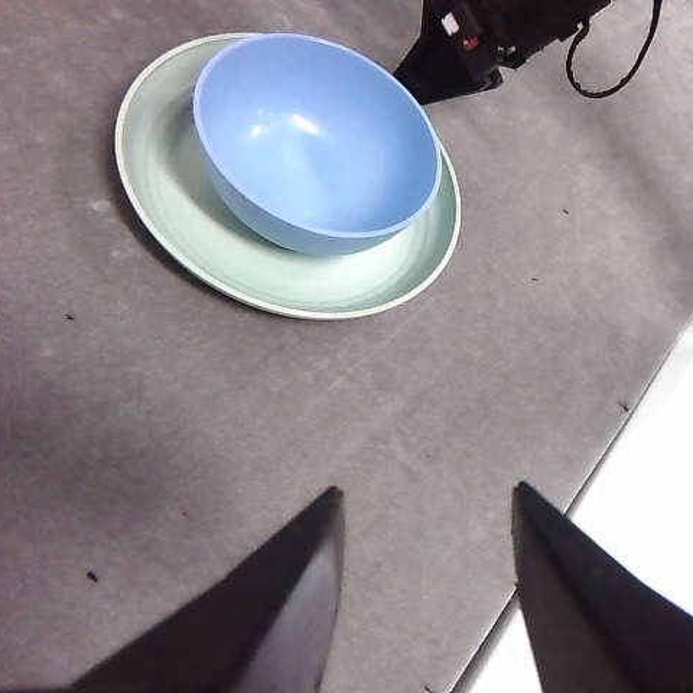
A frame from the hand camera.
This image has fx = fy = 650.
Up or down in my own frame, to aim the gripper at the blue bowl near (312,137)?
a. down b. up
b. up
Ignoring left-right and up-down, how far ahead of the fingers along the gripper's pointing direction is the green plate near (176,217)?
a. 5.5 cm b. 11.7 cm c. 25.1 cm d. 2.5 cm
c. 25.1 cm
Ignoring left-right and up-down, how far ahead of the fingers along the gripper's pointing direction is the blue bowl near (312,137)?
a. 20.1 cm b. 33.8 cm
b. 33.8 cm
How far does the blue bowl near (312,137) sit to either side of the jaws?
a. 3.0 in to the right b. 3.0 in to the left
b. 3.0 in to the left
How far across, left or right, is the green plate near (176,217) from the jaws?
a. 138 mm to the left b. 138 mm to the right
a. 138 mm to the left
